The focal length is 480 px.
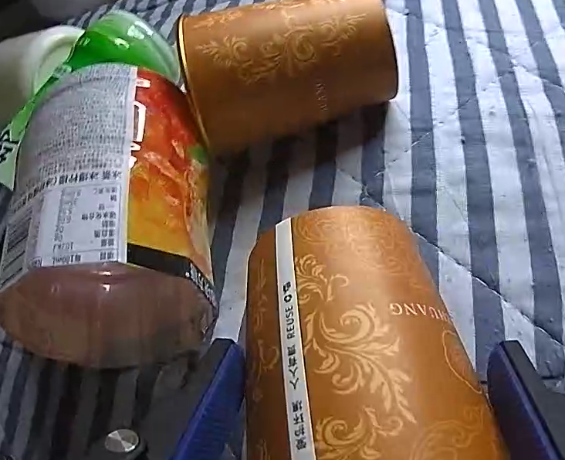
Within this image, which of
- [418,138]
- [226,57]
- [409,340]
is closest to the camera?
[409,340]

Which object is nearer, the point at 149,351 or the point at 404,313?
the point at 404,313

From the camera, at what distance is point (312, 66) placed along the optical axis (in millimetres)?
179

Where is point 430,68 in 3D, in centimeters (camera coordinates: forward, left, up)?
(21.8, -7.1, 8.0)

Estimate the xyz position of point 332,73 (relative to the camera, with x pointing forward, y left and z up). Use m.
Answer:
(0.181, -0.019, 0.062)

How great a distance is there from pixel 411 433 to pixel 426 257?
94mm

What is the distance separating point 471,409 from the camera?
0.089 m

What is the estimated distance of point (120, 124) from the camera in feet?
0.516

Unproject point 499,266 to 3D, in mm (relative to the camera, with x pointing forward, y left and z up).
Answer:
(155, -76, -13)

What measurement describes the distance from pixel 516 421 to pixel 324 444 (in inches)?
1.57

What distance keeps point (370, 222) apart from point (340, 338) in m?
0.039

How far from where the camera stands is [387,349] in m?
0.096

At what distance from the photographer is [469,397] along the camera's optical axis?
9.2 cm

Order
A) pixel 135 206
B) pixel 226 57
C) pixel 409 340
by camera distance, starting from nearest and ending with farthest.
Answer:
pixel 409 340, pixel 135 206, pixel 226 57

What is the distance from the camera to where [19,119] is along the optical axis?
0.222 meters

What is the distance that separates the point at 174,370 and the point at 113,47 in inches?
6.63

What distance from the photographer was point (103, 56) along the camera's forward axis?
0.762ft

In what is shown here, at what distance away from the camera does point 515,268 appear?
0.152 m

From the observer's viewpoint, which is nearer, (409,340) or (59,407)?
(409,340)

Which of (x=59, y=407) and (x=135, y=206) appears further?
(x=59, y=407)

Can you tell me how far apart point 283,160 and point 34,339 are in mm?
132

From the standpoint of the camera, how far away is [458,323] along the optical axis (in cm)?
15.0

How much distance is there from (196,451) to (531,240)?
0.133 m
